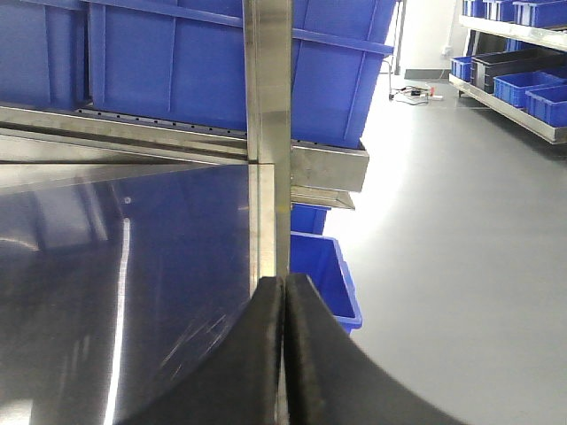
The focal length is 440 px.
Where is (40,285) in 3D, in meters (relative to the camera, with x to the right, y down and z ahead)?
(-0.201, 0.072, 0.365)

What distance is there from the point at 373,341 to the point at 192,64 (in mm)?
1074

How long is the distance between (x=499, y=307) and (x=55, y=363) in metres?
1.587

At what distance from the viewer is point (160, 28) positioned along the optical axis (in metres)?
0.660

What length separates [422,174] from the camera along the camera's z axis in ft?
8.708

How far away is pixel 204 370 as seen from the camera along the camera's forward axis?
0.073m

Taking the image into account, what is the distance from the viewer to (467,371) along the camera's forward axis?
129.9 centimetres

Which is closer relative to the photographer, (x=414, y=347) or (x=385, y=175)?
(x=414, y=347)

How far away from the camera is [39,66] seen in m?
0.675

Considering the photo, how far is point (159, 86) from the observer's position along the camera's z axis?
699mm

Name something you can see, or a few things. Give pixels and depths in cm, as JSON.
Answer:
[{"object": "floor", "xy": [443, 221], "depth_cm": 214.0}]

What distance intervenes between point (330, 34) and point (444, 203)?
1.835 meters

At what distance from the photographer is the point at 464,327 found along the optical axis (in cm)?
146.8

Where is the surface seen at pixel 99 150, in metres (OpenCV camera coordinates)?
(-0.270, -0.072, 0.644)

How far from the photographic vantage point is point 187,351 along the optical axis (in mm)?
307

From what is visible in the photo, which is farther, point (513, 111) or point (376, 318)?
point (513, 111)

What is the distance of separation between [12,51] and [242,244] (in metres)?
0.504

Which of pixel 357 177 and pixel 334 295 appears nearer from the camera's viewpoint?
pixel 357 177
